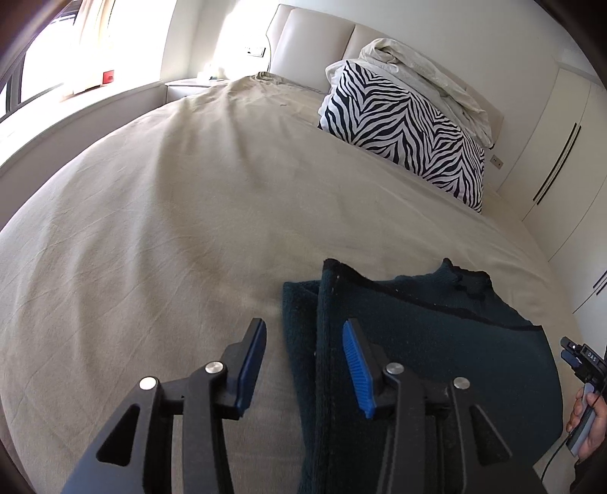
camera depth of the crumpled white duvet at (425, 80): 54.9 centimetres
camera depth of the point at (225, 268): 17.2 centimetres
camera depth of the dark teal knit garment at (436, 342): 17.2 centimetres
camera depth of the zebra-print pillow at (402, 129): 52.8 centimetres
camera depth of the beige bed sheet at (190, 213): 19.5 centimetres
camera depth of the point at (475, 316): 22.0 centimetres
